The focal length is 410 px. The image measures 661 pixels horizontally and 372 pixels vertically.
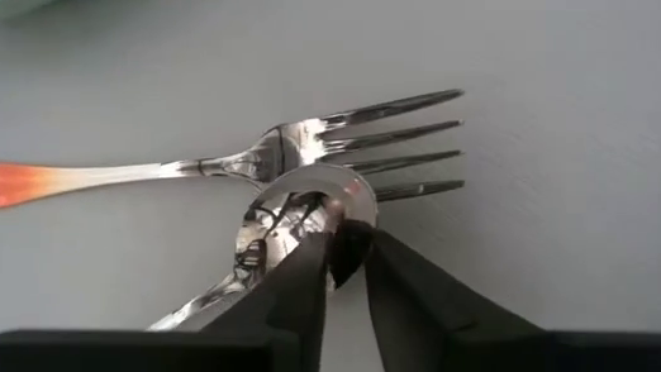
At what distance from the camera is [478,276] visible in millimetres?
108

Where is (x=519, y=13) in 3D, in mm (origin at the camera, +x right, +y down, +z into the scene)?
(49, -45, 108)

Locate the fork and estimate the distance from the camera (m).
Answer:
(277,158), 0.123 m

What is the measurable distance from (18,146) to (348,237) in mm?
159

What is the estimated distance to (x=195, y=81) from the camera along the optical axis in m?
0.140

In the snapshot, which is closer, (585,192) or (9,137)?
(585,192)

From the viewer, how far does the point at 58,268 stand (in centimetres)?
15.7

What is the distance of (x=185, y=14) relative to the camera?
0.468ft

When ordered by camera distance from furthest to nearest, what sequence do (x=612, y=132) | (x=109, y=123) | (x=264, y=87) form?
(x=109, y=123) → (x=264, y=87) → (x=612, y=132)

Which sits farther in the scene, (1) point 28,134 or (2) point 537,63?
(1) point 28,134

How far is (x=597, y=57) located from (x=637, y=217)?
3.9 centimetres

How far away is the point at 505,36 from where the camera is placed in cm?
10.9

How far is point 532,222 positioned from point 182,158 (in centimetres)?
10.9

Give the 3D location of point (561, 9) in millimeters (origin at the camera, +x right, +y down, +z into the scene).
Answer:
(58, -44, 105)

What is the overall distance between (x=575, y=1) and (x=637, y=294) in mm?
71

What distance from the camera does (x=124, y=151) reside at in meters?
0.149

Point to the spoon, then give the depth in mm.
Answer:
(309, 209), 101 mm

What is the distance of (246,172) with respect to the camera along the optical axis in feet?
0.419

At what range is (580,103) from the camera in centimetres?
10.3
